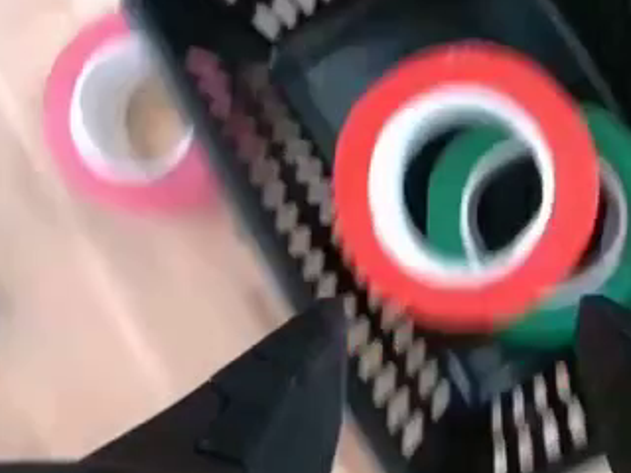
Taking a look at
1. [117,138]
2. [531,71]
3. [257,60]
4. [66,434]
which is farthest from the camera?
[66,434]

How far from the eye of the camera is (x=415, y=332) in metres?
0.175

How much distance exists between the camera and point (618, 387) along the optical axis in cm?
8.4

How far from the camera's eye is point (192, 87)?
0.162 meters

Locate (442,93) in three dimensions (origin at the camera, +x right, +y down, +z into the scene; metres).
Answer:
(0.030, -0.033, 0.144)

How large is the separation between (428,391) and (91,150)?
0.126 m

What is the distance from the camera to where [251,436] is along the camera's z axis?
63 mm

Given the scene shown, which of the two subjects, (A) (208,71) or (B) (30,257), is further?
(B) (30,257)

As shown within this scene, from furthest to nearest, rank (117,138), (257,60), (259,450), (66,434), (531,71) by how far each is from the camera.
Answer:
1. (66,434)
2. (117,138)
3. (257,60)
4. (531,71)
5. (259,450)

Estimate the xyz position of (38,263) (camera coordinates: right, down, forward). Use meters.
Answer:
(-0.097, 0.009, 0.242)

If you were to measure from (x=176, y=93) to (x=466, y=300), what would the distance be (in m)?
0.086

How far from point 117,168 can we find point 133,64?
0.110ft

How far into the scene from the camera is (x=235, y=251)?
0.218 meters

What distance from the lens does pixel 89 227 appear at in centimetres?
23.5

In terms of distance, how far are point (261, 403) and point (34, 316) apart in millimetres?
197

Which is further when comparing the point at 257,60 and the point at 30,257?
the point at 30,257

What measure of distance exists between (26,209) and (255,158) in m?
0.117

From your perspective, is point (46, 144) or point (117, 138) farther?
point (46, 144)

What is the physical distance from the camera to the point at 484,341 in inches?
7.25

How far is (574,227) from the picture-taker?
13.3cm

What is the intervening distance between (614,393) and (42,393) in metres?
0.211

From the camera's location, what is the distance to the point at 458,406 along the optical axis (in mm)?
170

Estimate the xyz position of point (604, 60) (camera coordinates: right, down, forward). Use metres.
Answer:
(0.083, -0.051, 0.170)
